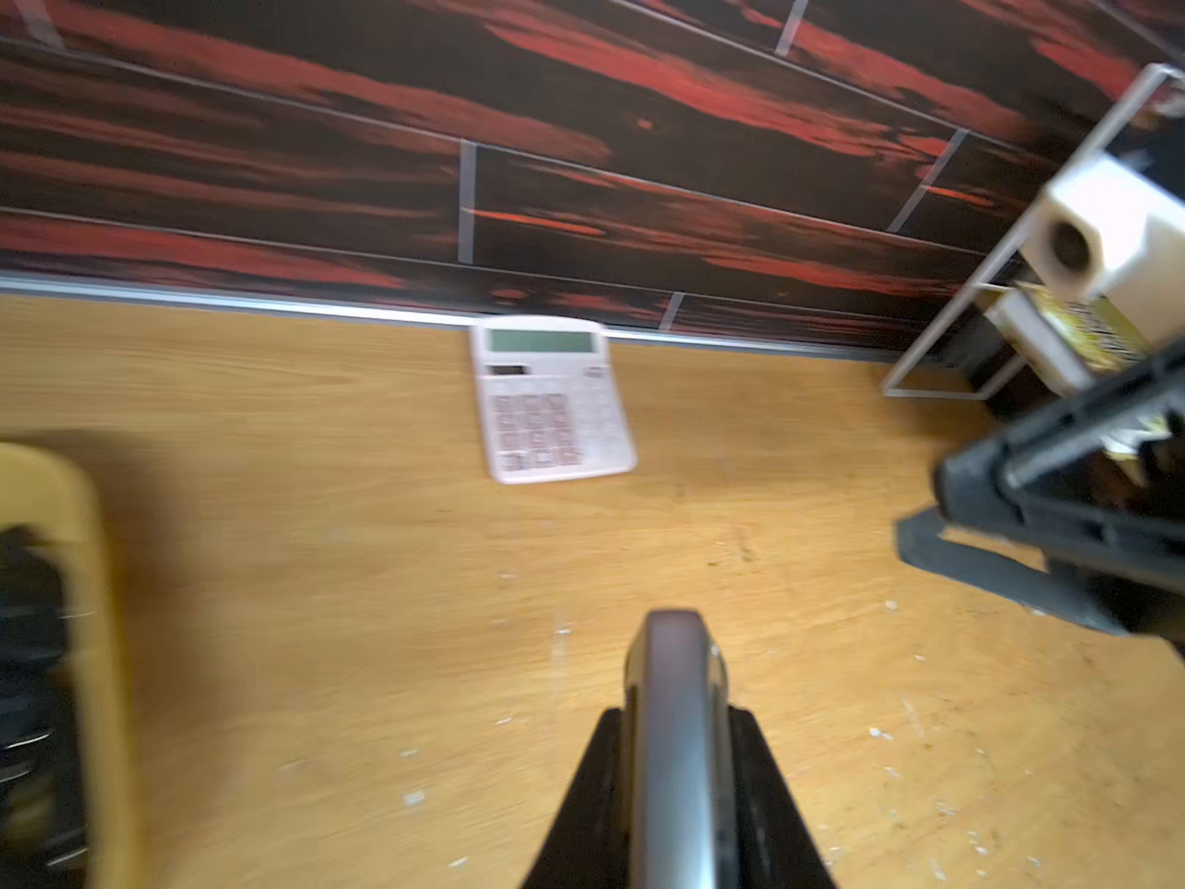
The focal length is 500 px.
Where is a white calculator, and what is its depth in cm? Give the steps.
Pixel: (548, 399)
Edges: (479, 406), (615, 386)
Apparent size = √((615 − 479)² + (406 − 386)²) = 137 px
Real size ≈ 11.9 cm
Depth = focal length × real size ÷ apparent size = 500 × 11.9 ÷ 137 = 43.4 cm
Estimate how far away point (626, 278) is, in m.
0.542
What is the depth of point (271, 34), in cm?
31.5
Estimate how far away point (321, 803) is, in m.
0.253
